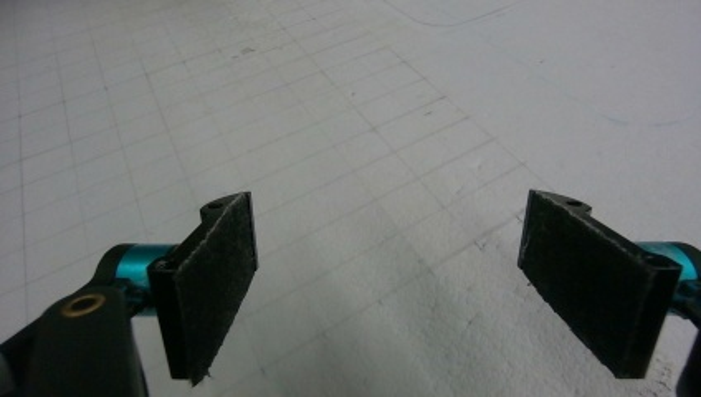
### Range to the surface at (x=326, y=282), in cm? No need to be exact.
About 14 cm

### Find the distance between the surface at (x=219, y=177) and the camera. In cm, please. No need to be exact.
About 17 cm

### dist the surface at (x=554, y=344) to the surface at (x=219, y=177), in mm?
About 156 mm

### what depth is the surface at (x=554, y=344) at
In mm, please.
About 124 mm

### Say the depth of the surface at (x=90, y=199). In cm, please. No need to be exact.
About 17 cm

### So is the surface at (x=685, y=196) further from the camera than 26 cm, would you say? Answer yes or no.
No

